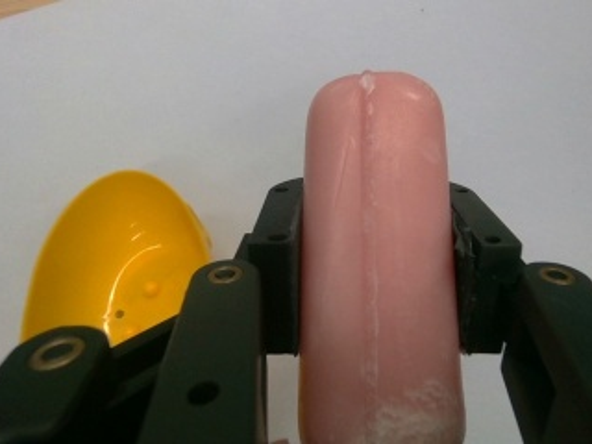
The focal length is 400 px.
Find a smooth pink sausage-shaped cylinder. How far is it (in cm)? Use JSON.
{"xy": [382, 380], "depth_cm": 7.2}
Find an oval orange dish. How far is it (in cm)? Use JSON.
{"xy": [128, 245], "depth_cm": 18.5}
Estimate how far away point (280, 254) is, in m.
0.079
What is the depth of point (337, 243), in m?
0.080
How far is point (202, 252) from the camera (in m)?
0.185
